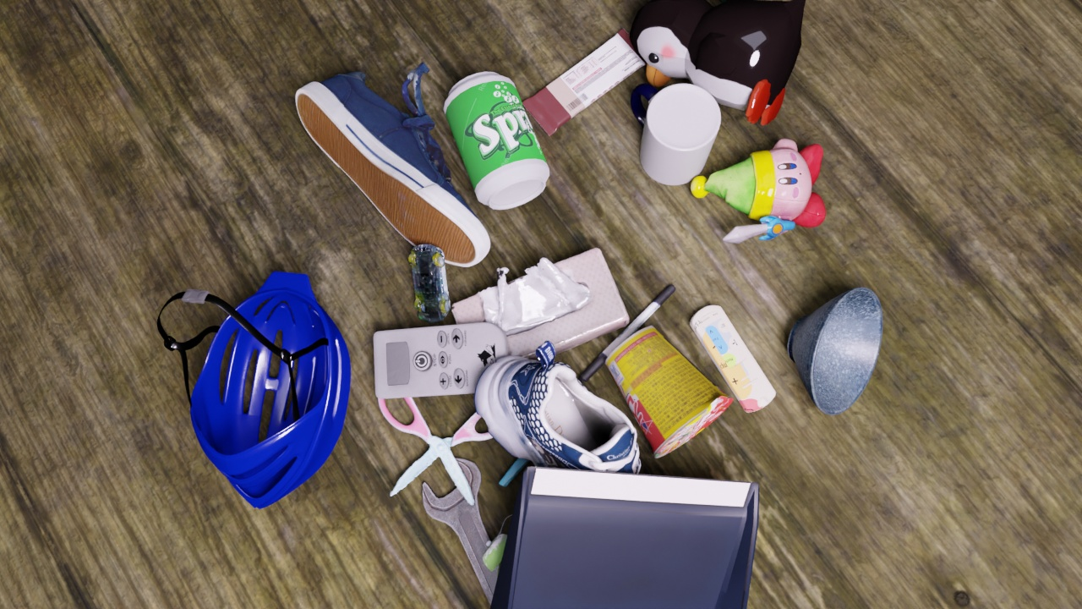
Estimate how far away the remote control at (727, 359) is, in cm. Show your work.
Edge pixels: (701, 308), (764, 407)
Actual span across the line of sight ≈ 12.9 cm
Span in pixels = sqrt((764 - 701)^2 + (407 - 308)^2) = 117 px
Focal length ≈ 780 px
Depth = focal length * actual span / span in pixels = 780 * 12.9 / 117 = 86.0 cm
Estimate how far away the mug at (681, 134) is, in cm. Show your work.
Edge pixels: (675, 83), (675, 185)
Actual span across the line of sight ≈ 11.5 cm
Span in pixels = 185 - 83 = 102 px
Depth = focal length * actual span / span in pixels = 780 * 11.5 / 102 = 87.9 cm
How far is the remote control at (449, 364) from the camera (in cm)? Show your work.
Edge pixels: (373, 363), (507, 352)
Actual span across the line of sight ≈ 14.4 cm
Span in pixels = sqrt((507 - 373)^2 + (363 - 352)^2) = 134 px
Depth = focal length * actual span / span in pixels = 780 * 14.4 / 134 = 83.8 cm
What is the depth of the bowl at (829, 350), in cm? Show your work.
Edge pixels: (835, 297), (835, 415)
Actual span across the line of sight ≈ 12.4 cm
Span in pixels = 415 - 297 = 118 px
Depth = focal length * actual span / span in pixels = 780 * 12.4 / 118 = 82.0 cm
